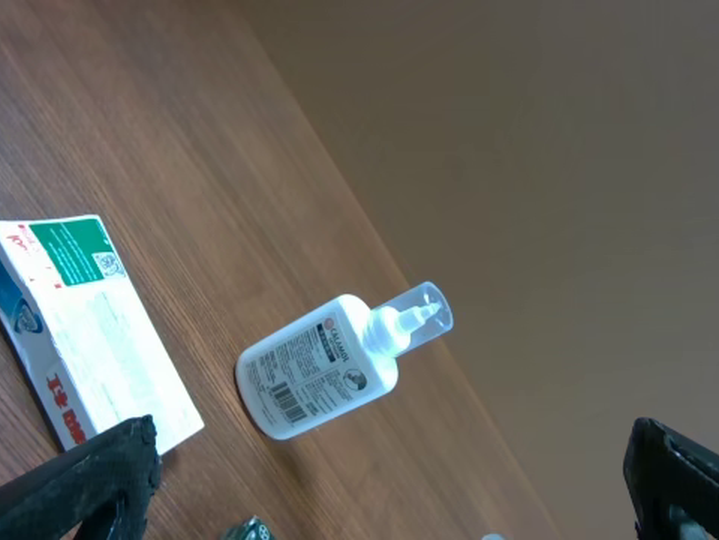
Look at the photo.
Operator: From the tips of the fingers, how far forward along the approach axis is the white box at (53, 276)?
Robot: 0.116 m
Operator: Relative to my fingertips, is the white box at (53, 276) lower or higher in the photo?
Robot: higher
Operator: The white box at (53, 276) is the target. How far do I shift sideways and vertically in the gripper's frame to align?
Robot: 0.148 m left, 0.022 m down
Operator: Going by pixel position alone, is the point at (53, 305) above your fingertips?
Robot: yes
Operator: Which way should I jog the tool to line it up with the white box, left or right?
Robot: left
